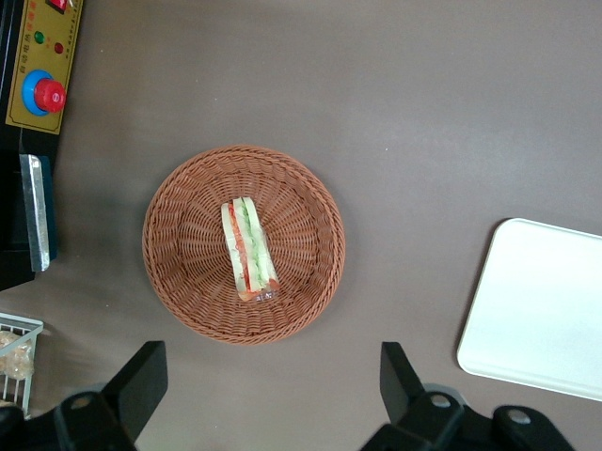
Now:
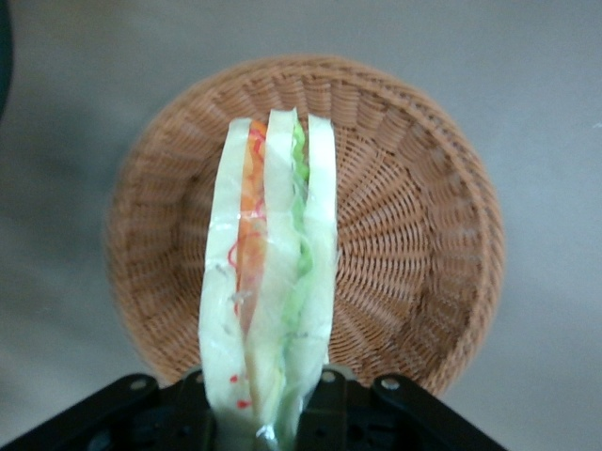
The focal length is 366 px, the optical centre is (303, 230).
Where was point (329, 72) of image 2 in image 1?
[240, 153]
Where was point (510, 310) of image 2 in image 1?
[368, 255]
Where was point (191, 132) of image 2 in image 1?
[178, 190]
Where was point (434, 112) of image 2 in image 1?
[292, 163]
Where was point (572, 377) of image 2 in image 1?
[409, 286]
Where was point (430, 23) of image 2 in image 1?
[291, 114]
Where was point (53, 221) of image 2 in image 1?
[107, 251]
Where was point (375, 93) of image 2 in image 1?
[264, 159]
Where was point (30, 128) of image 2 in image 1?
[88, 202]
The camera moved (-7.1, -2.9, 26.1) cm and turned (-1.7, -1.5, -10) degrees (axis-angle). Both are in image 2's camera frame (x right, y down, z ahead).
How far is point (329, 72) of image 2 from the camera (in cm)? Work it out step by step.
Same point in image 1: (240, 153)
Lens distortion: small
With the camera's turn undone = (240, 153) rotated by (1.7, 1.5, 10) degrees = (265, 133)
Parallax in x = 265 - 329 = -64 px
Pixels from centre = 265 - 303 = -38 px
Depth = (focal length · move right - pixels from centre · move ahead) / parallax = (366 · (-7.1) - (-38) · 26.1) / (-64) = (-2598.6 - (-991.8)) / (-64) = -1606.8 / (-64) = 25.1 cm
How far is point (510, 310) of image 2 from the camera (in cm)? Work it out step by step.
Same point in image 1: (368, 255)
Lens distortion: small
With the camera's turn undone = (368, 255) rotated by (1.7, 1.5, 10) degrees = (373, 256)
Parallax in x = 373 - 510 = -137 px
Pixels from centre = 373 - 303 = 70 px
Depth = (focal length · move right - pixels from centre · move ahead) / parallax = (366 · (-7.1) - 70 · 26.1) / (-137) = (-2598.6 - 1827) / (-137) = -4425.6 / (-137) = 32.3 cm
